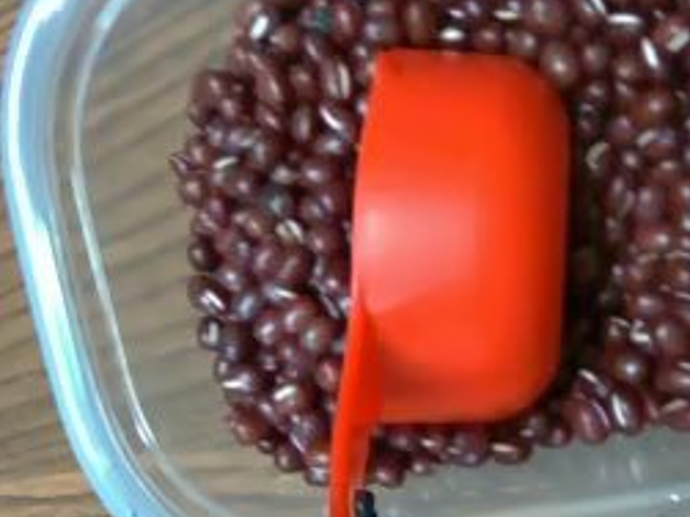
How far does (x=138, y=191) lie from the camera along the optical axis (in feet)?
0.613

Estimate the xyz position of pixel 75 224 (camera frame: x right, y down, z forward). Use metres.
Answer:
(-0.047, -0.006, 0.158)

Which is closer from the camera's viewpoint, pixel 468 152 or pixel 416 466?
pixel 468 152

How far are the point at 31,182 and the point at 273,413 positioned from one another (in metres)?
0.058

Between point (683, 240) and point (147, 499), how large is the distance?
0.310 ft

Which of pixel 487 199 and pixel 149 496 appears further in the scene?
pixel 149 496

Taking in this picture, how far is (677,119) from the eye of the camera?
0.424ft

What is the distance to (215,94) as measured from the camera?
0.167 metres

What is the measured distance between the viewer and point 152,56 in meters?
0.165

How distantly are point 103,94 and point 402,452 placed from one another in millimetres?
82

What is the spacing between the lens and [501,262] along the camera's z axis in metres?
0.128

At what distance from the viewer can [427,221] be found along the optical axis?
12.8 cm

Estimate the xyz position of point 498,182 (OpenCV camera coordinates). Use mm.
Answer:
(22, -11, 128)

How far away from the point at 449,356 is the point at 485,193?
0.024 meters

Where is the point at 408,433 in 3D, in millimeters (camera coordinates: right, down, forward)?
(11, 29, 148)

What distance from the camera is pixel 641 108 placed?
13.1 centimetres

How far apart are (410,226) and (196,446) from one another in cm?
8.1

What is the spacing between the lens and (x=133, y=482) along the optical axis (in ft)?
0.489

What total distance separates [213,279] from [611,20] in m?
0.082

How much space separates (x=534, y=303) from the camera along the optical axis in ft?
0.424

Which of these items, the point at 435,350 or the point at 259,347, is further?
the point at 259,347
